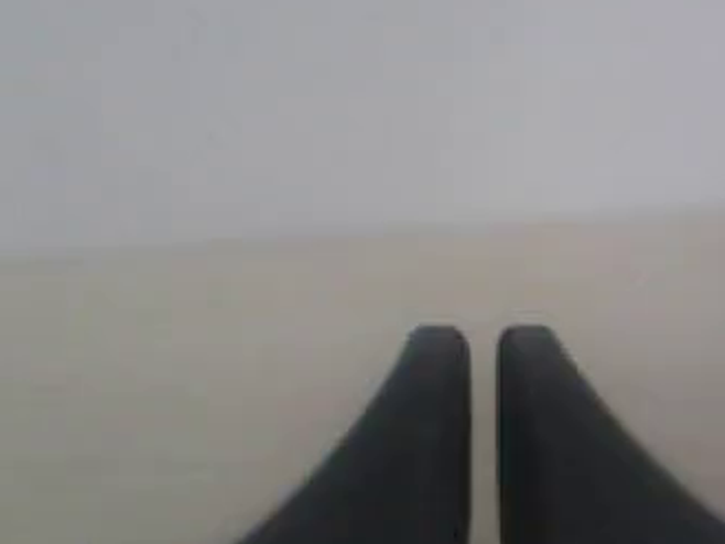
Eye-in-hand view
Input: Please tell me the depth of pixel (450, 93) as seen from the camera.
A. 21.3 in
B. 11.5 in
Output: A
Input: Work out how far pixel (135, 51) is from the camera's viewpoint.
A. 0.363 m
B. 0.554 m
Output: B
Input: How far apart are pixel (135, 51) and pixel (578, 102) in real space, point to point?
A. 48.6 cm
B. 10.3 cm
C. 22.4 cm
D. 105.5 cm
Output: C
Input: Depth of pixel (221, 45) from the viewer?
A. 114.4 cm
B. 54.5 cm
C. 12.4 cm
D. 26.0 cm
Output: B
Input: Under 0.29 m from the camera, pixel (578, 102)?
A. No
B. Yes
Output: A
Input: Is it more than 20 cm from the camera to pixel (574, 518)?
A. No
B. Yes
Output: A
